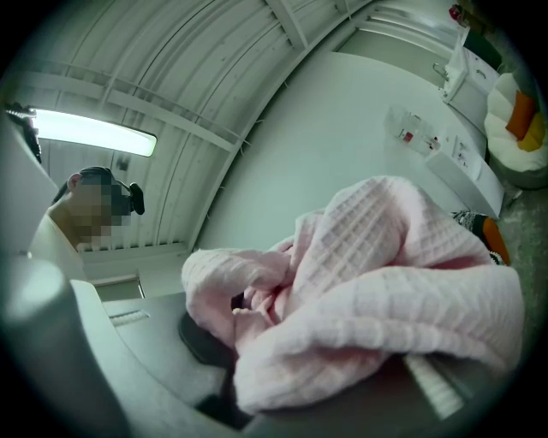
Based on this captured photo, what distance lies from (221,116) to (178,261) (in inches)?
95.37

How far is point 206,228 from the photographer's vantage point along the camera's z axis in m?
2.254

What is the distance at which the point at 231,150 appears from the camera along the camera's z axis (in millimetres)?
1627

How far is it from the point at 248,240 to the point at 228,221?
48.5 cm

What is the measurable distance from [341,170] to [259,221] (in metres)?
1.144

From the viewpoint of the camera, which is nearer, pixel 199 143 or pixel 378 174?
pixel 378 174

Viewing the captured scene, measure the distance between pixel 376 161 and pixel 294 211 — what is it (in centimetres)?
100.7

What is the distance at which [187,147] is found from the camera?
4.436 ft

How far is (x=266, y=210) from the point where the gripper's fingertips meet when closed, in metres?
1.529

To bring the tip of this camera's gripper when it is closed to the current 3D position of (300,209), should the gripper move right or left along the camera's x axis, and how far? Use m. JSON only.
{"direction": "right", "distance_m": 0.319}

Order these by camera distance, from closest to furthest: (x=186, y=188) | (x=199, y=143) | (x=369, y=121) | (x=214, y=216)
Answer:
(x=369, y=121) < (x=199, y=143) < (x=186, y=188) < (x=214, y=216)

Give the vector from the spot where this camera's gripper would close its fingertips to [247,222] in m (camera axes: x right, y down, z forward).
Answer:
(-0.339, 0.015, 1.665)

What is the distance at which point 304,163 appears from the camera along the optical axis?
54.46 inches

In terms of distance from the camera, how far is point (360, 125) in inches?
41.45

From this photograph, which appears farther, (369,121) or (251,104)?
(251,104)

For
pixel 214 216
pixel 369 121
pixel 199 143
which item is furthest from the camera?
pixel 214 216

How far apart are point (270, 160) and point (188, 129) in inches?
40.36

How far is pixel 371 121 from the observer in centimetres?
99.2

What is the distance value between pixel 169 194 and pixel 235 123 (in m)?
1.391

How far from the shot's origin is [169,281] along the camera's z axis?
1.584 m

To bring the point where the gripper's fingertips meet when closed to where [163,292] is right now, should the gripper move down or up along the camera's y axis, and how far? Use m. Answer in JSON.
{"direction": "down", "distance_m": 1.033}

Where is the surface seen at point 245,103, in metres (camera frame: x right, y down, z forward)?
(-0.389, -1.617, 1.460)

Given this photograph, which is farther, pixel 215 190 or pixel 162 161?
pixel 215 190

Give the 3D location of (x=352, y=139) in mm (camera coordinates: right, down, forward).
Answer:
(839, -835, 1115)

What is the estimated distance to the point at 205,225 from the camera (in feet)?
7.475

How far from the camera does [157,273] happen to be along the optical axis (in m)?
1.542

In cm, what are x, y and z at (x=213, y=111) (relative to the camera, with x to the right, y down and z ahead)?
(-74.3, -133.8, 126.9)
